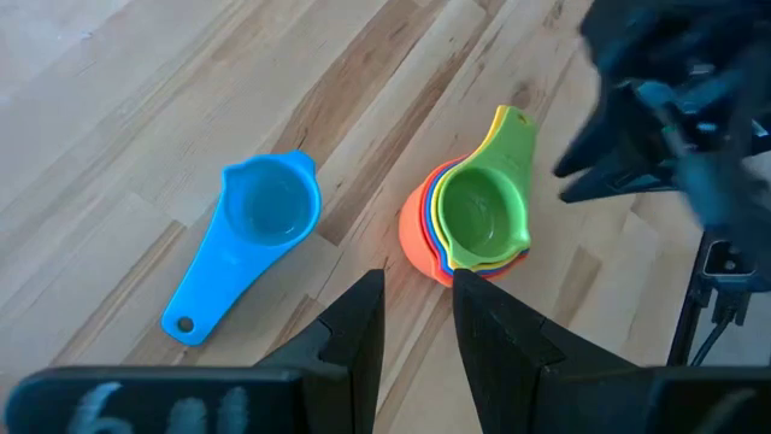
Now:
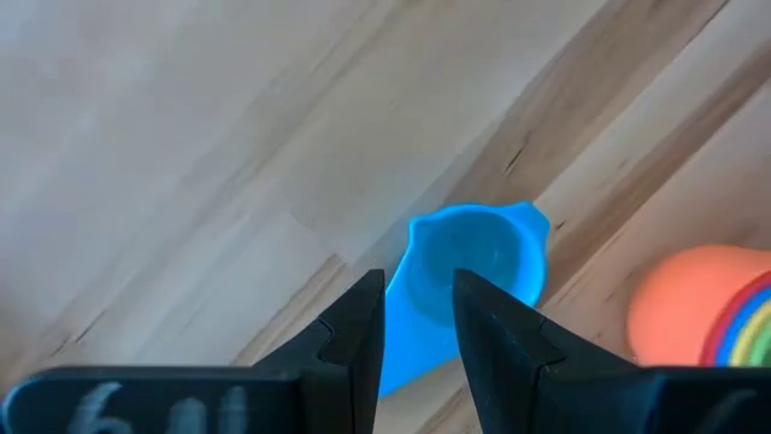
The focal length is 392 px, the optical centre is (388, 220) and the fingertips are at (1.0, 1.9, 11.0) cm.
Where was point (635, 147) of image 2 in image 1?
[377, 133]
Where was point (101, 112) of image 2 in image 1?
out of view
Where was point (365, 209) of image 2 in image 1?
[196, 184]
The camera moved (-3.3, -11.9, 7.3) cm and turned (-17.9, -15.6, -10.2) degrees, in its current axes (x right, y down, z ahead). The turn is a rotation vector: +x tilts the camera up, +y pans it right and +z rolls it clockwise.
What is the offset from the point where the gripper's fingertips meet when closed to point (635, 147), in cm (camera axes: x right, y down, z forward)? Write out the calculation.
Match in image 1: (377, 133)
Lens distortion: small
Corrected for the turn = (377, 133) rotated by (17.9, 15.6, 10.2) degrees = (523, -7)
Shift in y = -7 - 147 = -154 px
Pixels from centre = -7 - 220 = -227 px
Depth = (focal length · move down - pixels from centre · move ahead) / shift = (392 · (-11.9) - (-227) · 7.3) / (-154) = (-4664.8 - (-1657.1)) / (-154) = -3007.7 / (-154) = 19.5 cm
Right of the camera ≈ 12.5 cm
Down from the camera ≈ -3.7 cm
Offset = (right, down, depth) - fingertips = (12.5, -3.7, 19.5) - (1.0, 1.9, 11.0) = (11.5, -5.6, 8.5) cm
If I closed now, would that point be between the fingertips? no
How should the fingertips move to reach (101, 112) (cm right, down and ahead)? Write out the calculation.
Match in image 1: out of view, so can't triangulate
Depth ≈ 17.7 cm
Right of the camera = (x - centre x) · depth / focal length = (101 - 388) · 17.7 / 392 = -13.0 cm
Down from the camera = (y - centre y) · depth / focal length = (112 - 220) · 17.7 / 392 = -4.9 cm
Offset = (right, down, depth) - fingertips = (-13.0, -4.9, 17.7) - (1.0, 1.9, 11.0) = (-14.0, -6.8, 6.7) cm
If I closed now, would that point be between the fingertips? no
